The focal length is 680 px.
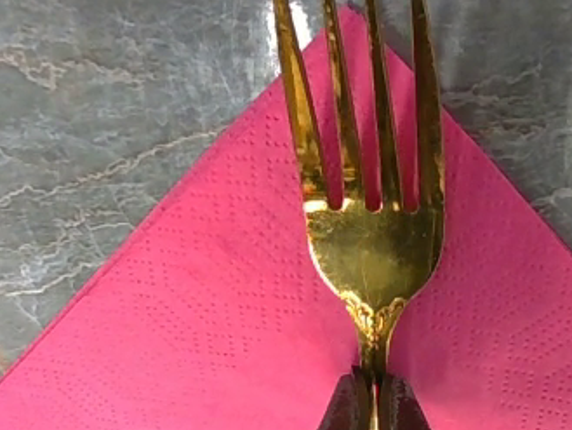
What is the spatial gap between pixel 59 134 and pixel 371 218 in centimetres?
6.8

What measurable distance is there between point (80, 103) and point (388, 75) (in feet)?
0.206

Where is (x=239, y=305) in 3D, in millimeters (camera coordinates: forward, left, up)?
(152, 10, -20)

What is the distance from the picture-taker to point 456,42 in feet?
0.392

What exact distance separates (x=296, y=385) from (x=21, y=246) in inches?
2.75

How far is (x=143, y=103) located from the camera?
0.142 metres

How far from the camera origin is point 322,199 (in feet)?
0.419

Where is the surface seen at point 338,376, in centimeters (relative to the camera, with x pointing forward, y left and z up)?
(15.1, -1.2, -3.6)

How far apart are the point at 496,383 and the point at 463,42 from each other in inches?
2.80

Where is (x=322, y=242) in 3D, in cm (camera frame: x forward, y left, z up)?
(13.0, -0.7, -0.5)

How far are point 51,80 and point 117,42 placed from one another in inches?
0.68

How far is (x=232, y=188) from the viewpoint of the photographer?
0.142 meters

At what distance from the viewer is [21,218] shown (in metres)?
0.161

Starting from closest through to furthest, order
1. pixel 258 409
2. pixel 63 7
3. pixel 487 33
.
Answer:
1. pixel 487 33
2. pixel 63 7
3. pixel 258 409

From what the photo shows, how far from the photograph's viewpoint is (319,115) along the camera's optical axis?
0.129m

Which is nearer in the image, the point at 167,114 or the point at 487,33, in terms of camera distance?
the point at 487,33

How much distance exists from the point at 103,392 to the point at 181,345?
0.094 feet

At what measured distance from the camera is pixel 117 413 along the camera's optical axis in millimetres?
176

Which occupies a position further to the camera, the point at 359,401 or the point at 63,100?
the point at 63,100

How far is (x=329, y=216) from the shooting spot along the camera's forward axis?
0.128 m

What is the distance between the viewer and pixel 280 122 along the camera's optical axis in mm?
134

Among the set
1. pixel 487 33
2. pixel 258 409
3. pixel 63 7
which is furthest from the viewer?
pixel 258 409

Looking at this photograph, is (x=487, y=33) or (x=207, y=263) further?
(x=207, y=263)
